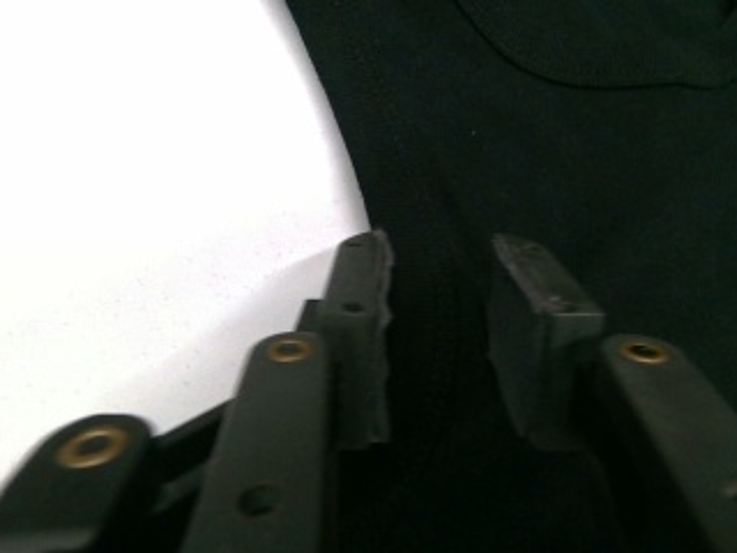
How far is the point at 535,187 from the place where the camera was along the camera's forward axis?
0.418ft

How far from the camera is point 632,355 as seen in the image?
7.0 cm

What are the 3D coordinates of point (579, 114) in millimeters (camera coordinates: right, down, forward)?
(61, -47, 139)

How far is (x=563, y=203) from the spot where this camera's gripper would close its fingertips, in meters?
0.04

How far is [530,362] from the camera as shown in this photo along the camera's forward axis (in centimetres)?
7.9

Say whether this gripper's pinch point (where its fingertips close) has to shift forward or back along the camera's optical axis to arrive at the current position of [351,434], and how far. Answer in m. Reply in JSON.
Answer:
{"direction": "back", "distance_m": 0.034}

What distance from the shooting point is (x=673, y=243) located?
13.1cm

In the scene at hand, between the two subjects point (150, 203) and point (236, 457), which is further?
point (150, 203)

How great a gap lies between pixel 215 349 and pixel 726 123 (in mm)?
162

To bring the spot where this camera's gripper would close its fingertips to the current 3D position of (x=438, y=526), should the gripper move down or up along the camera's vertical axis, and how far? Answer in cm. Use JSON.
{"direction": "down", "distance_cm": 4.6}

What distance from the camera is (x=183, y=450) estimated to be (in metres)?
0.07

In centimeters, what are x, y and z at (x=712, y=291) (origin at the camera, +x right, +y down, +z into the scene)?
(9.3, 0.4, 12.7)

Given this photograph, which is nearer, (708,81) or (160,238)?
(160,238)

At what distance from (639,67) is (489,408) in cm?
11.8

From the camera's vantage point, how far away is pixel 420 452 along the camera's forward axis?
0.315ft

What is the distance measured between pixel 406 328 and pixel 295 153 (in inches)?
2.12

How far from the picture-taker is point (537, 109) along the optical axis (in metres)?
0.14

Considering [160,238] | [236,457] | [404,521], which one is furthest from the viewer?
[160,238]

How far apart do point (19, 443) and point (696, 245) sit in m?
0.17

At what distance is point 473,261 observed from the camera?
11.0cm

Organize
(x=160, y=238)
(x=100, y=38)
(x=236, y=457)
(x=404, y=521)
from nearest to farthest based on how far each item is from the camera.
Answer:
1. (x=236, y=457)
2. (x=404, y=521)
3. (x=160, y=238)
4. (x=100, y=38)

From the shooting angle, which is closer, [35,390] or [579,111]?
[35,390]

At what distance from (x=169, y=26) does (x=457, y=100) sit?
0.08 metres

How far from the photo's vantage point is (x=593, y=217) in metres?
0.13

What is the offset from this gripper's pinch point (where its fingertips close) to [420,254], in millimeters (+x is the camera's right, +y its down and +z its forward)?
(-7, -7, 0)

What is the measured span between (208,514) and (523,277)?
6.1 centimetres

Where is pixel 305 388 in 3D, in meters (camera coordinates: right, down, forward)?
(-0.008, 0.015, 0.067)
